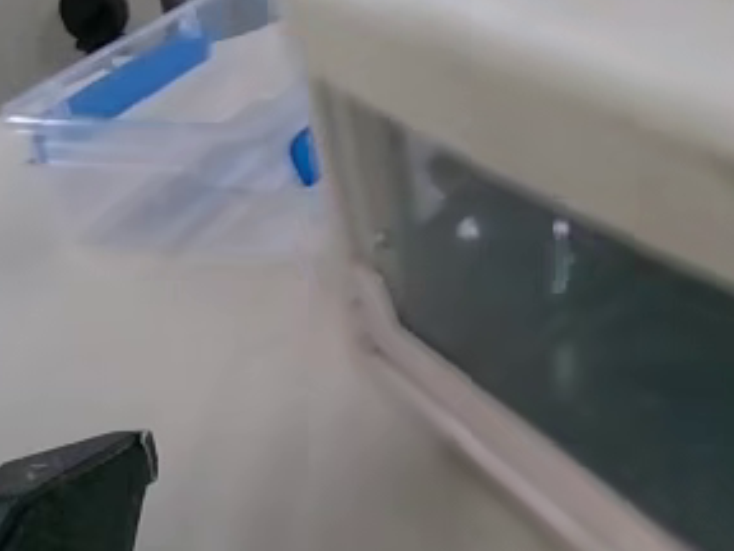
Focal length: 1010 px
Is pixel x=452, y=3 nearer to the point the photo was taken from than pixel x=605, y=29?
No
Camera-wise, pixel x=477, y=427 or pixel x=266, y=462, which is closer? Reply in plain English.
Pixel x=477, y=427 is nearer the lens.
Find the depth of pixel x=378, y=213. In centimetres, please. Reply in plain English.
It's about 29.6 centimeters away.
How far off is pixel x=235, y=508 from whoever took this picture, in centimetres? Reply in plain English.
Maybe 32.0 centimeters.
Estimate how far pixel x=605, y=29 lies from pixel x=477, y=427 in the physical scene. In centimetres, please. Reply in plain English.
I get 16.0 centimeters.
